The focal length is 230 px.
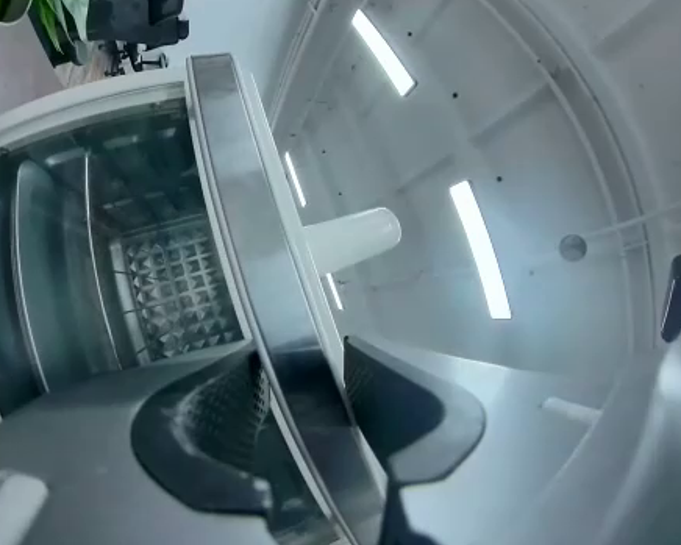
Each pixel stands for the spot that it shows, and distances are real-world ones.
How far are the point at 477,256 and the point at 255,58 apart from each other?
4.031m

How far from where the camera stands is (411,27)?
1.934m

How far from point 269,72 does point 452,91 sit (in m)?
2.951

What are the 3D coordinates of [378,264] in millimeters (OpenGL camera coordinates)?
(709, 136, -4397)

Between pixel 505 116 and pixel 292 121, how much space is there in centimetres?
365.2

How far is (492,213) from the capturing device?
2383 millimetres

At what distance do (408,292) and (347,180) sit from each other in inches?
91.63

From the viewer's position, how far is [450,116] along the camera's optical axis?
225.7 cm

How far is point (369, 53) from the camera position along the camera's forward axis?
2.589m

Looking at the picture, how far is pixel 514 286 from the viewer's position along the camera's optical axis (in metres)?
2.459

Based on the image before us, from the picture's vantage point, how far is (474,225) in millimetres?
1775

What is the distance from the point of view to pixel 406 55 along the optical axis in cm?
221.5

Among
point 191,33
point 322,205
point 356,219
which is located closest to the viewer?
point 356,219

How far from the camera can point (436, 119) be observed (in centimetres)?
240.7

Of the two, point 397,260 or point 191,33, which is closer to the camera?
point 191,33

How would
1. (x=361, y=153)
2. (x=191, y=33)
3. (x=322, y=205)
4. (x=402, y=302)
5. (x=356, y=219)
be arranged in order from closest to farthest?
1. (x=356, y=219)
2. (x=191, y=33)
3. (x=361, y=153)
4. (x=402, y=302)
5. (x=322, y=205)

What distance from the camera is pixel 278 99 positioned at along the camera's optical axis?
336.6 centimetres

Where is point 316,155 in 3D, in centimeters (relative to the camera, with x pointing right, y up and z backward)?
(-49.2, 255.9, -471.6)

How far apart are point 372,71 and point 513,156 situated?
235.8 cm

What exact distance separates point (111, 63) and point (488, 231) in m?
4.581

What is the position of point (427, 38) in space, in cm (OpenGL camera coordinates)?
(114.9, 266.7, -190.2)

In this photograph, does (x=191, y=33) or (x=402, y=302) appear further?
(x=402, y=302)
